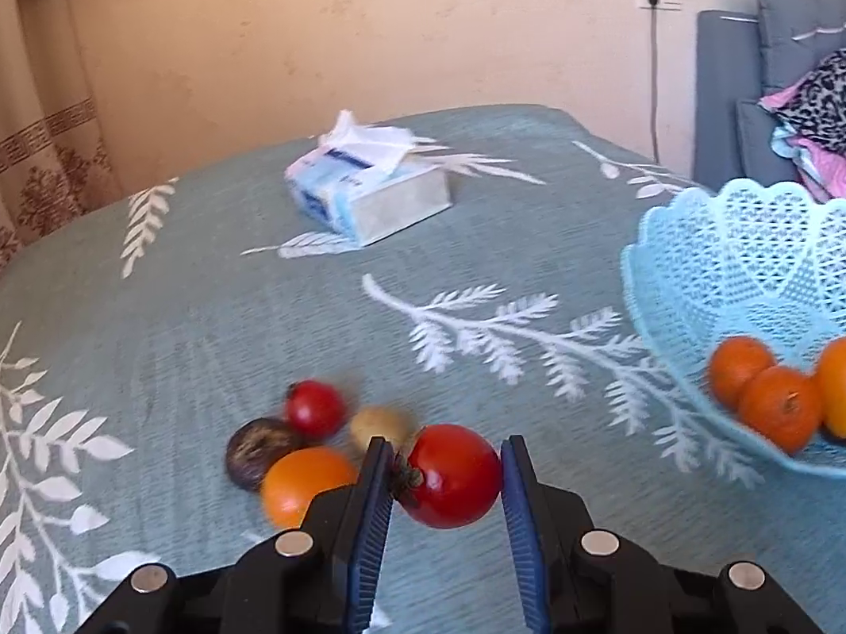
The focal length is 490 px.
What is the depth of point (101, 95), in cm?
83.3
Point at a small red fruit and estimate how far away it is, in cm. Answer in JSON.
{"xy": [315, 408], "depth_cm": 22.8}
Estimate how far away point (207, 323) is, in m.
0.319
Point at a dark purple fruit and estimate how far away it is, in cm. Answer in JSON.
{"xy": [255, 451], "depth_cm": 20.6}
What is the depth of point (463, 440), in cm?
11.7
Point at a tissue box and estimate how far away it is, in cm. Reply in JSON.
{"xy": [365, 188], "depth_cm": 35.4}
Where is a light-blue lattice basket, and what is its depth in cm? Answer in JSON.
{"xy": [770, 247], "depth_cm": 27.3}
